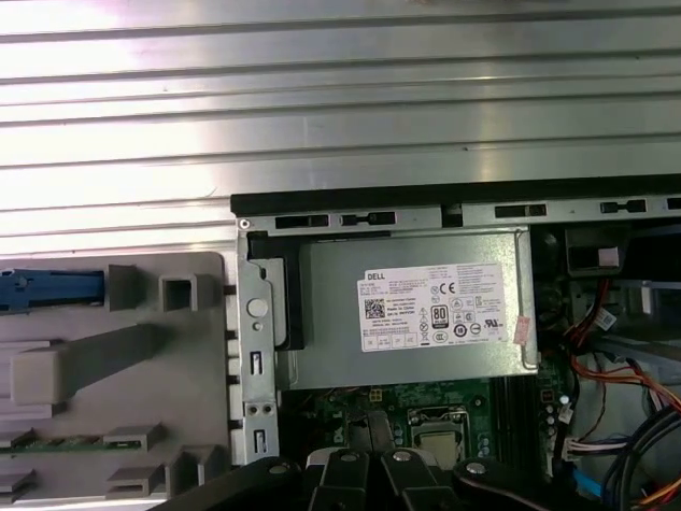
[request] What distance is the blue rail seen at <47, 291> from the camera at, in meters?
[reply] 0.273 m
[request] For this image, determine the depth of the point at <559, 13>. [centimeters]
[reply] 39.5 cm
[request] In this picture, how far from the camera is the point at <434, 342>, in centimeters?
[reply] 22.2 cm
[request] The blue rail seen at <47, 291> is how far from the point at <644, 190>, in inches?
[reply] 14.0 in
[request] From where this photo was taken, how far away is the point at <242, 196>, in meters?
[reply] 0.210 m
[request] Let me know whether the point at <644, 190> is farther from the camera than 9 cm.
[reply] yes
